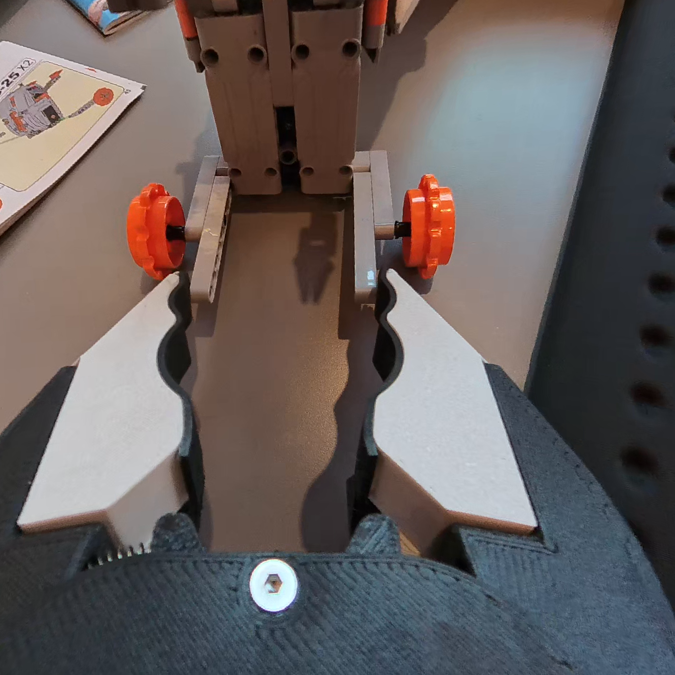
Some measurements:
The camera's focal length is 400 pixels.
<question>Guess how far the brick model located at <286, 81> is from the lens. Report lengths in mm.</question>
<answer>133</answer>
<question>Guess how far the table located at <494, 101> is from the lens. Report lengths in mm.</question>
<answer>215</answer>
<question>Guess how far the point at <191, 92> is from the lens. Report lengths in mm.</question>
<answer>215</answer>
